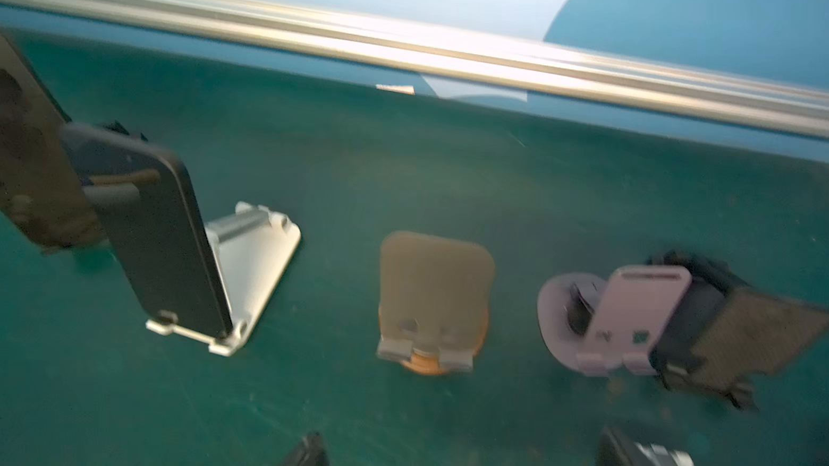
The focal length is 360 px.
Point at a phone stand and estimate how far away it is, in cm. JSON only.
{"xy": [434, 272], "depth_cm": 20.7}
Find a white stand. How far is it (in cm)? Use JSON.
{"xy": [254, 238], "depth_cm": 31.7}
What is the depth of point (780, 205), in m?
0.392
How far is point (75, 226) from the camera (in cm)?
29.5
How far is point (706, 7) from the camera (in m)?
0.331
